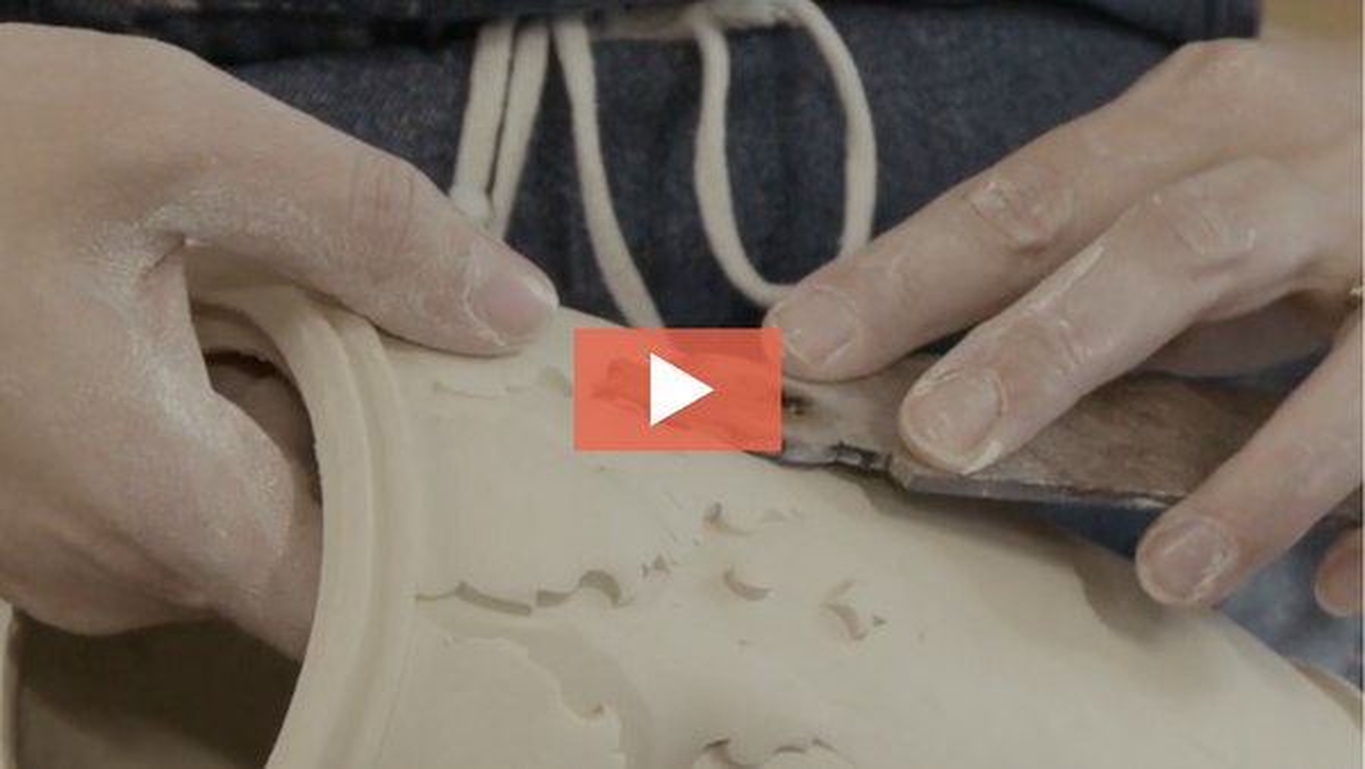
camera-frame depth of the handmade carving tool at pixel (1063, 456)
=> The photo places the handmade carving tool at pixel (1063, 456) at a depth of 29.7 cm.
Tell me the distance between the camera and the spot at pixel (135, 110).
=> Relative to the camera, the spot at pixel (135, 110) sits at a depth of 25.2 cm.
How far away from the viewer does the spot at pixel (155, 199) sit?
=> The depth of the spot at pixel (155, 199) is 25.4 cm.
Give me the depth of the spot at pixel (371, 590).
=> The distance from the camera to the spot at pixel (371, 590) is 24.4 cm.
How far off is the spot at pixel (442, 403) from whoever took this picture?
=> The distance from the camera to the spot at pixel (442, 403) is 26.4 cm.
